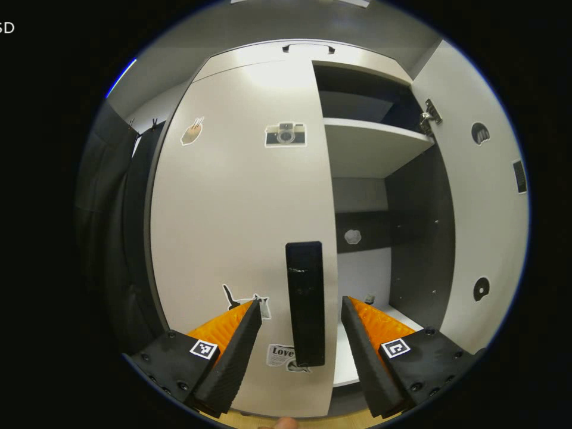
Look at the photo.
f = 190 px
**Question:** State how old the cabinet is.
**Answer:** The photo doesn't show the cabinet's age, so I can't tell.

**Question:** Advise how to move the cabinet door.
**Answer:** Grip the handle and swing gently.

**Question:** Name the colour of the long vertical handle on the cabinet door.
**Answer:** The long vertical handle is black.

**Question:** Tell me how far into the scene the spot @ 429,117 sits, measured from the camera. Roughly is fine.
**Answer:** approximately 0.23 m

